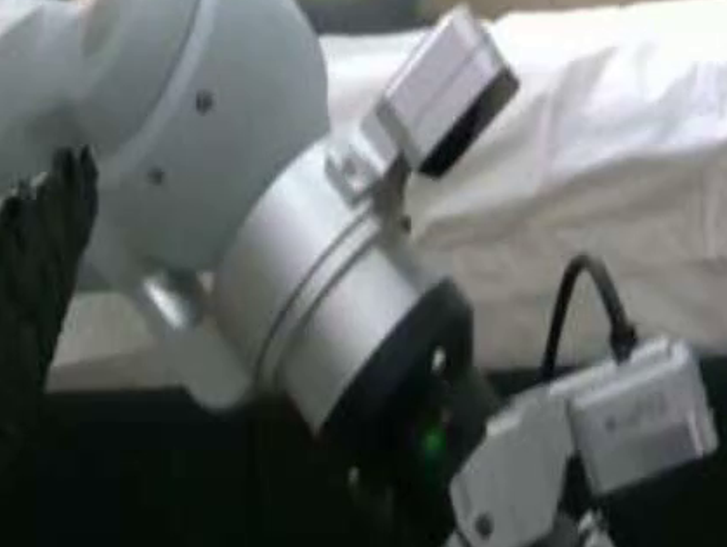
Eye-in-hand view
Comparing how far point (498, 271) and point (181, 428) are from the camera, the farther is point (181, 428).
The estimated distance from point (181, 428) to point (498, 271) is 0.359 m.
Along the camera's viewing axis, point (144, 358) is 0.879 m out.
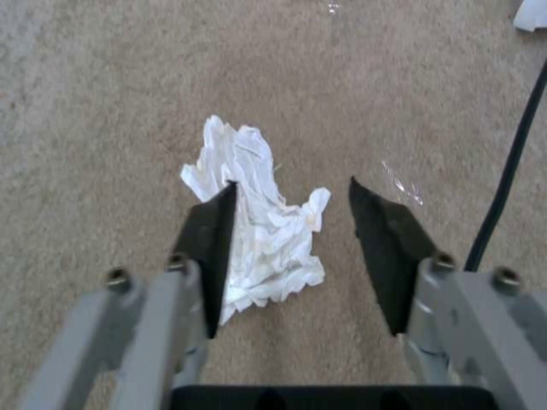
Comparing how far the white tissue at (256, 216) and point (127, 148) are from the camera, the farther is point (127, 148).
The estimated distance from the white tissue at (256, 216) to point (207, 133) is 0.055 m.
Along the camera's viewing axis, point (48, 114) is 0.235 m out.
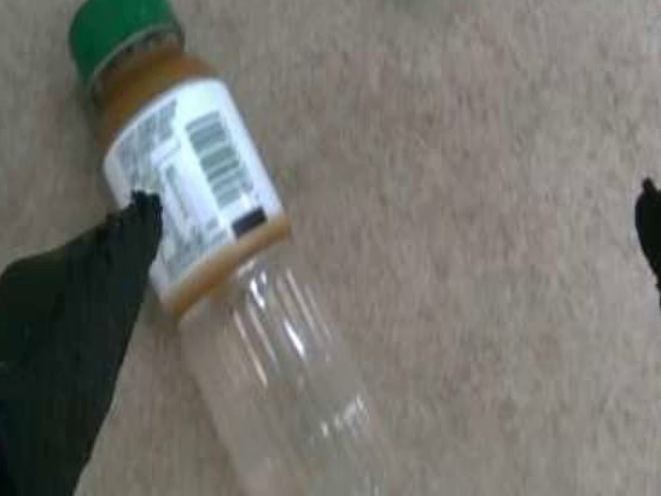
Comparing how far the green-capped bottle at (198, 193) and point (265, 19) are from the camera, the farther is point (265, 19).
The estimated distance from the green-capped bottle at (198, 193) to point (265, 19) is 0.110 m.
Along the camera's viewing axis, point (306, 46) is 0.297 m out.
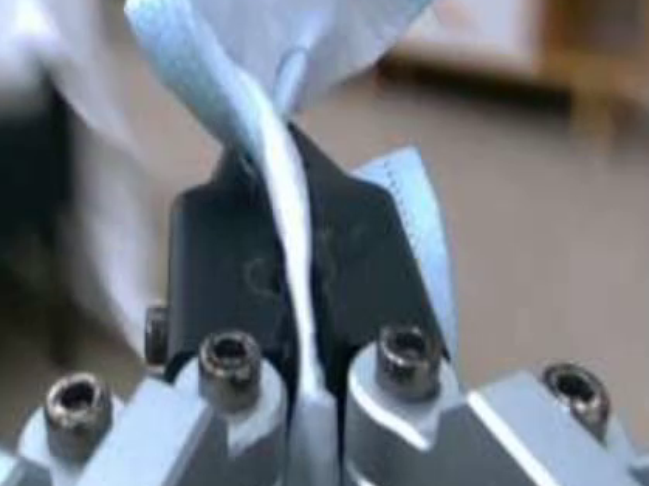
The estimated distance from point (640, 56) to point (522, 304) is 0.713 m.
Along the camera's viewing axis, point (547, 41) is 1.974 m out.
